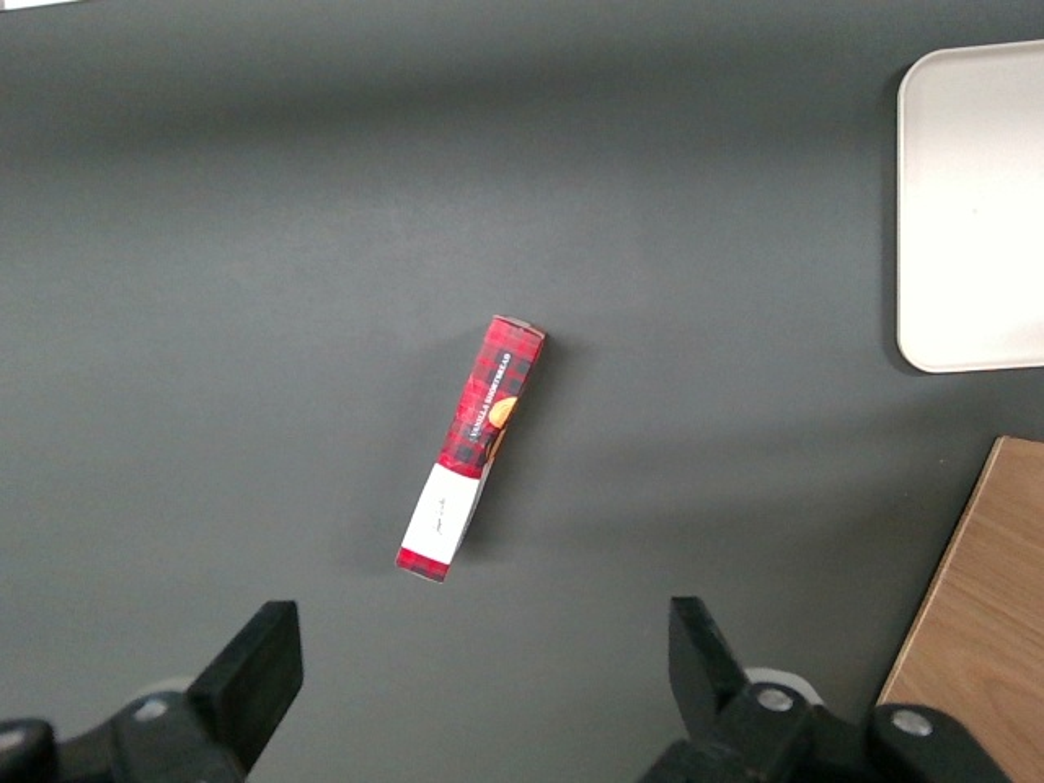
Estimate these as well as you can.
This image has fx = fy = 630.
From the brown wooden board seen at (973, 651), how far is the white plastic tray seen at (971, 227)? 35.4 cm
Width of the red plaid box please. 4.1 cm
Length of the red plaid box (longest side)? 21.6 cm
